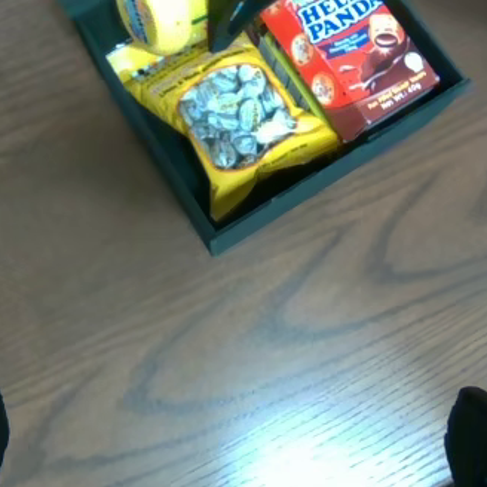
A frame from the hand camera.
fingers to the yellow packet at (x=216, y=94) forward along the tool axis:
29.2 centimetres
